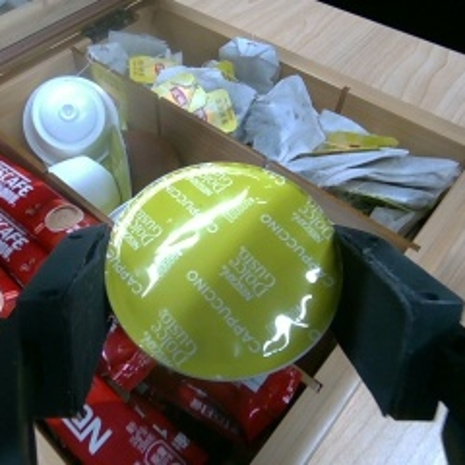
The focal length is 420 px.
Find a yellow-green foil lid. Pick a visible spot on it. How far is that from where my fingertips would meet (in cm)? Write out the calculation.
Where the fingertips would meet: pixel (212, 260), depth: about 11.4 cm
Yellow-green foil lid: pixel (223, 270), depth: about 8.2 cm
Forward = object depth - fingertip depth = 8.2 - 11.4 = -3.2 cm
Right of the fingertips: about 0.0 cm
Down from the fingertips: about 0.0 cm
Distance = sqrt(forward^2 + right^2 + down^2) = sqrt((-3.2)^2 + 0.0^2 + 0.0^2) = 3.2 cm
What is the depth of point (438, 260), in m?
0.157
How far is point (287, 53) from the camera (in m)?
0.236
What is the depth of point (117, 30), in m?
0.258
